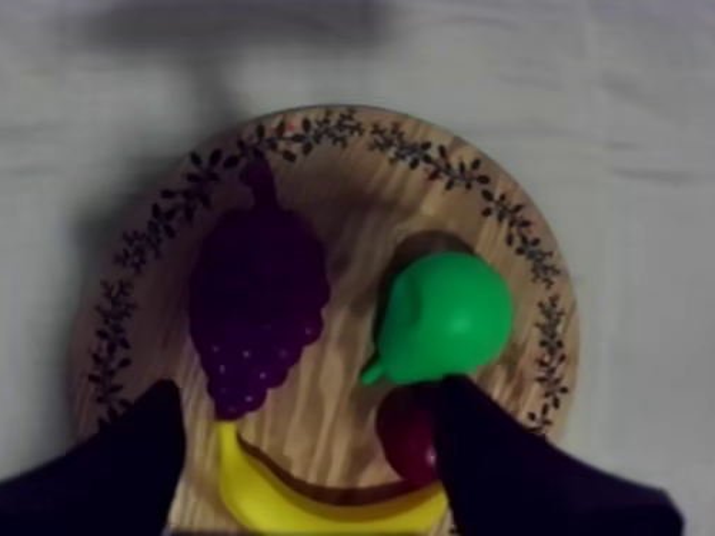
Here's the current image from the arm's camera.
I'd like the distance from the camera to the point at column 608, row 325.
It's roughly 36.6 centimeters from the lens.
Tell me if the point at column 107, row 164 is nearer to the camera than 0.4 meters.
yes
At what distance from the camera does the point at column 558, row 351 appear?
The depth is 34.8 centimeters.
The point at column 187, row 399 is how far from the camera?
Looks like 28.4 centimeters.
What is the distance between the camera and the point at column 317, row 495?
30.7 centimeters.
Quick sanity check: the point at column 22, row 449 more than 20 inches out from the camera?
no
